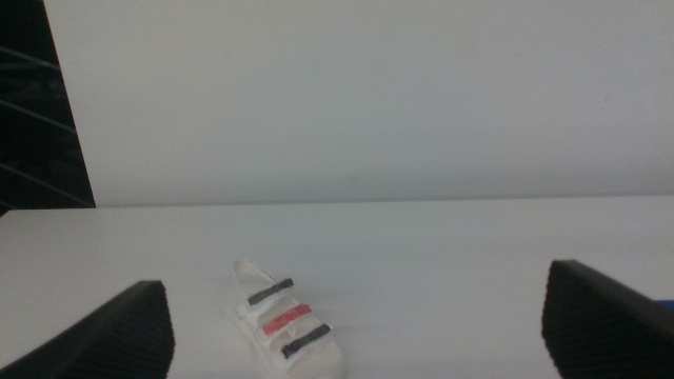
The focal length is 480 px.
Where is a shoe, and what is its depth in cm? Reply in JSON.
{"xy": [284, 326], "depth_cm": 33.3}
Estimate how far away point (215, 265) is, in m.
0.484
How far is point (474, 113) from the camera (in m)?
0.631
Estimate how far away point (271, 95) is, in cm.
60.2
